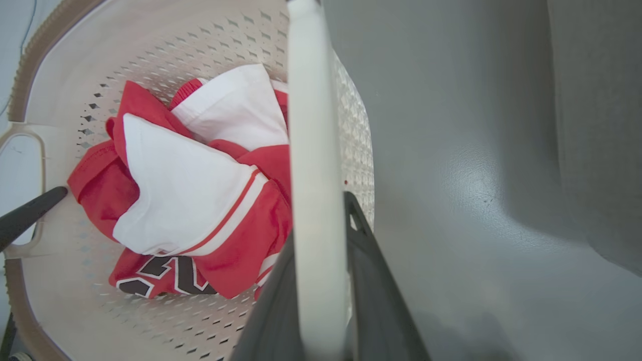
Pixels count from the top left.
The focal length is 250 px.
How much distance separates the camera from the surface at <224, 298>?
about 0.222 m
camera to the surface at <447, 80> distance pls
about 0.201 m
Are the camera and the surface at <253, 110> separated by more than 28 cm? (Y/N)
N
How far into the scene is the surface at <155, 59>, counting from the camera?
about 0.192 m
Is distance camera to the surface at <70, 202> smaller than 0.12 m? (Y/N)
N
